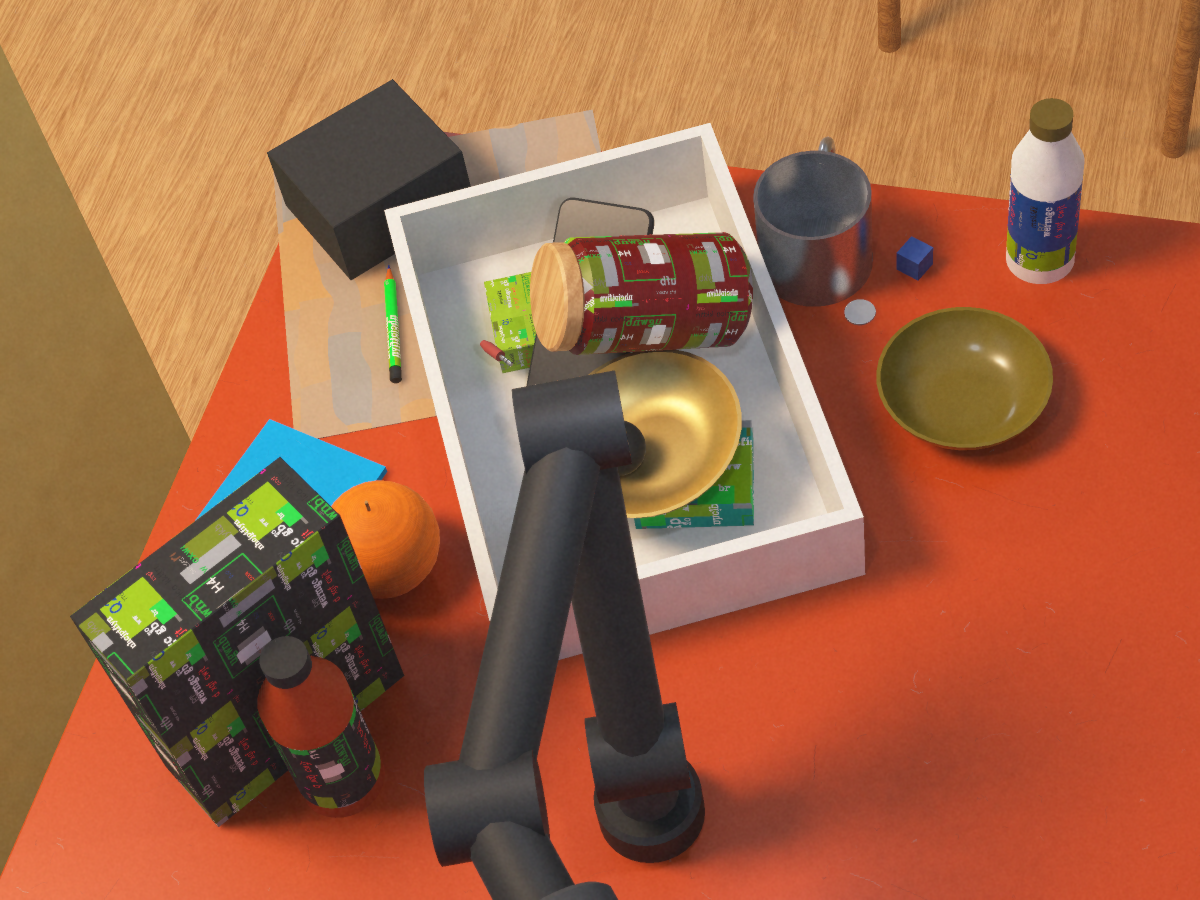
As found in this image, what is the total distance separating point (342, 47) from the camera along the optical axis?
9.198 feet

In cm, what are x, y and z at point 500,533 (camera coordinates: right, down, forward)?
(-7.2, 6.0, 155.8)

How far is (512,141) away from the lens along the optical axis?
5.835 ft

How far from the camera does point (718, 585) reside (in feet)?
4.823

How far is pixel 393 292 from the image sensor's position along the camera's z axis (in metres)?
1.691

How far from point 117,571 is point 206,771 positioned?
88.4cm

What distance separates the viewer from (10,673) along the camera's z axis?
2.060 m

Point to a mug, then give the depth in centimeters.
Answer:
(815, 210), 168.2 centimeters

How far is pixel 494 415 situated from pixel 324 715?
34.3 centimetres

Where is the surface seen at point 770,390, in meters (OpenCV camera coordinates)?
(0.127, -0.044, 1.602)

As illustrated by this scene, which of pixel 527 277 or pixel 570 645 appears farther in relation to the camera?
pixel 527 277

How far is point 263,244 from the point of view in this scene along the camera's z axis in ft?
8.617

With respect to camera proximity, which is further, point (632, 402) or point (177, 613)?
point (632, 402)

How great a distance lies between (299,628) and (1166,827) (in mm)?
569

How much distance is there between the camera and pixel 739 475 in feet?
5.012

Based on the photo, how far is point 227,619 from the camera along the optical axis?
1317 mm

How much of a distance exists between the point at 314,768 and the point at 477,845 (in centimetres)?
28.8

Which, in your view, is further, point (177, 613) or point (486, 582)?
point (486, 582)
